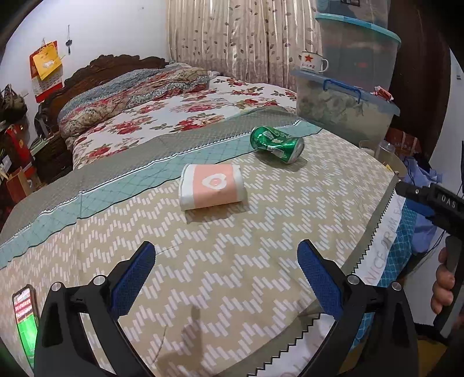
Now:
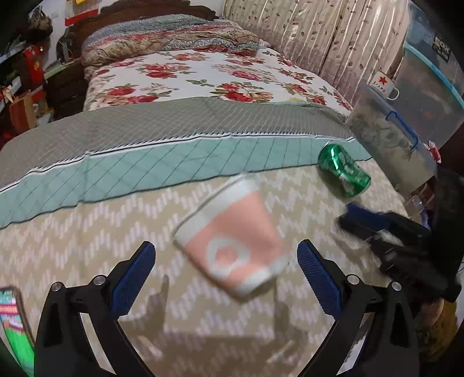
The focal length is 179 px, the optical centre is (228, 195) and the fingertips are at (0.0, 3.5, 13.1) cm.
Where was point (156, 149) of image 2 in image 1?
[125, 178]
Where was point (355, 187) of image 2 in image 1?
[284, 150]
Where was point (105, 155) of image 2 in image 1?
[93, 190]
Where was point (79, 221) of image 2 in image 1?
[78, 228]
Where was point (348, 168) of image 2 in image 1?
[278, 140]
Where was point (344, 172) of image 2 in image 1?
[271, 144]
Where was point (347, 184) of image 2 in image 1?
[276, 151]
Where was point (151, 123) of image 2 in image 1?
[121, 164]
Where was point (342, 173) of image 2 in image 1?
[268, 145]
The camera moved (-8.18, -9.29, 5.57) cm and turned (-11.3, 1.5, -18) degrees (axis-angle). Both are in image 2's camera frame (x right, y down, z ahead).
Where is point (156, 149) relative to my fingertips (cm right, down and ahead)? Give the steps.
Same point in image 1: (125, 178)
Lens distortion: too large to triangulate
Depth ~ 24.0 cm
Right of the camera ~ -10.5 cm
Down from the camera ~ -6.7 cm
From the fingertips = (right, down, depth) - fingertips = (-10.5, -6.7, 24.0) - (0.0, 3.5, 13.1) = (-10.5, -10.2, 10.9) cm
If I closed now, would that point be between the fingertips? no
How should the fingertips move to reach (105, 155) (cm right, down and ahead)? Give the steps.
Same point in image 1: (93, 190)
Lens distortion: too large to triangulate
Depth ~ 21.2 cm
Right of the camera ~ -17.9 cm
Down from the camera ~ -5.9 cm
From the fingertips = (right, down, depth) - fingertips = (-17.9, -5.9, 21.2) - (0.0, 3.5, 13.1) = (-17.9, -9.4, 8.1) cm
If I closed now, would that point be between the fingertips? no
